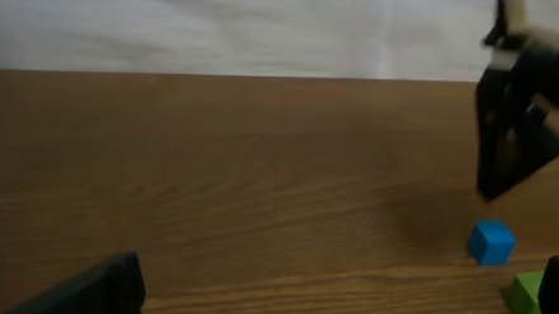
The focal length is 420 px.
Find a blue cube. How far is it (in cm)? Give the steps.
Pixel: (491, 243)
Endpoints: (469, 243), (514, 243)
Size in the image = 514 - 469 = 45 px
Physical size ~ 3.8 cm
Distance = focal length * physical size / size in the image = 420 * 3.8 / 45 = 35.5 cm
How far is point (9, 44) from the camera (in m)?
0.535
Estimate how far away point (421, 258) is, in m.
0.351
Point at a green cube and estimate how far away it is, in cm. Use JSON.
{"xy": [522, 294], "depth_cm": 30.7}
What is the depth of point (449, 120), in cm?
59.0
